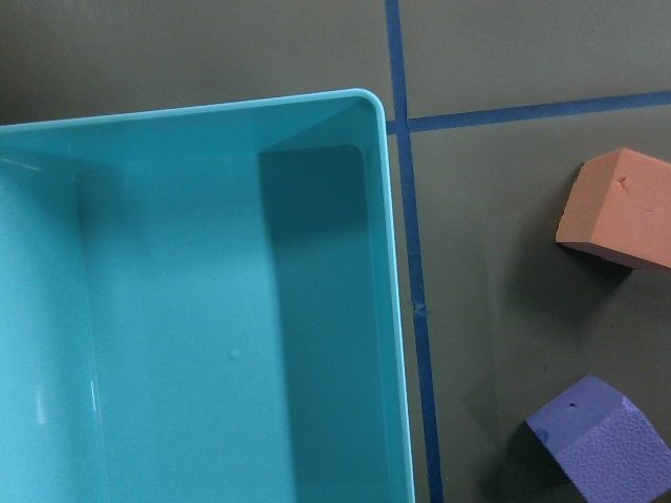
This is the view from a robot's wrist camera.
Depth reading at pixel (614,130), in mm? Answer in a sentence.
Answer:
The range from the camera to pixel (614,130) is 353 millimeters.
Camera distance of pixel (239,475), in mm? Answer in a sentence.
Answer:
From the viewpoint of this photo, pixel (239,475) is 375 millimeters away.
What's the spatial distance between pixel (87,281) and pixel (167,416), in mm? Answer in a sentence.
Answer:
The estimated distance from pixel (167,416) to pixel (87,281) is 121 millimeters.
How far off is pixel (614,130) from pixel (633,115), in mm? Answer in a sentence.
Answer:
In the real scene, pixel (633,115) and pixel (614,130) are separated by 17 millimeters, point to point.
